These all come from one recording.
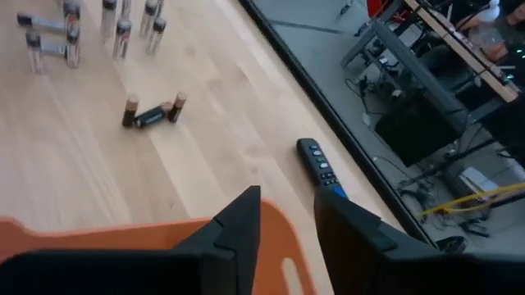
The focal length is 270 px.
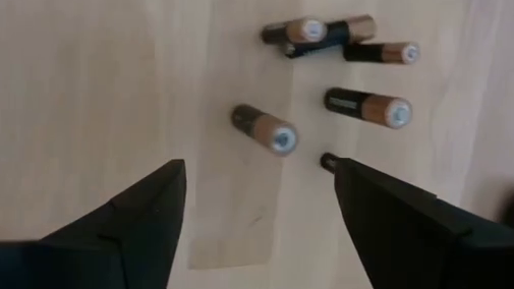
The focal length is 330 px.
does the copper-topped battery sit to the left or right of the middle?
right

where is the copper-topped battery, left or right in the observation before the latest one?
left

